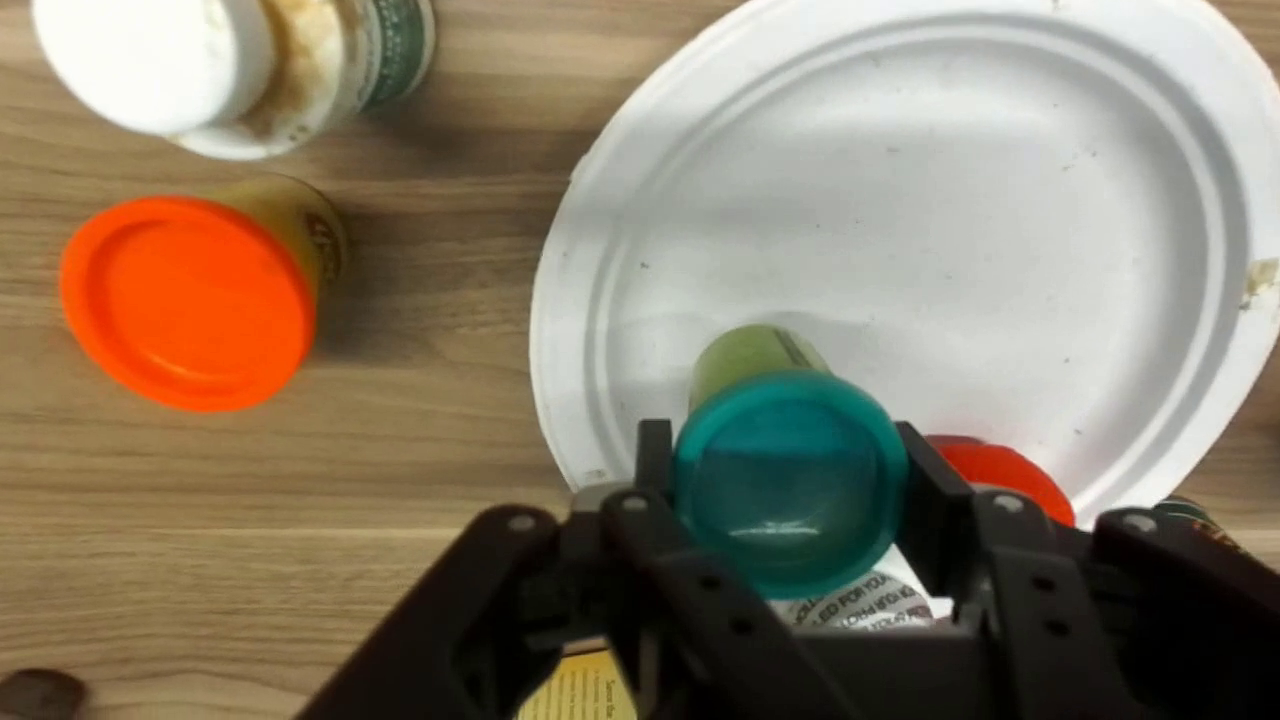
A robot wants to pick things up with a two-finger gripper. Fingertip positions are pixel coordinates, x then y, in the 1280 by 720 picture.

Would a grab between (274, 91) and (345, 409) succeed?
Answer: No

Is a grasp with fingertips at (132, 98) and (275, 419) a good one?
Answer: Yes

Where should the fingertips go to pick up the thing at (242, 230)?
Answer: [[127, 146], [348, 372]]

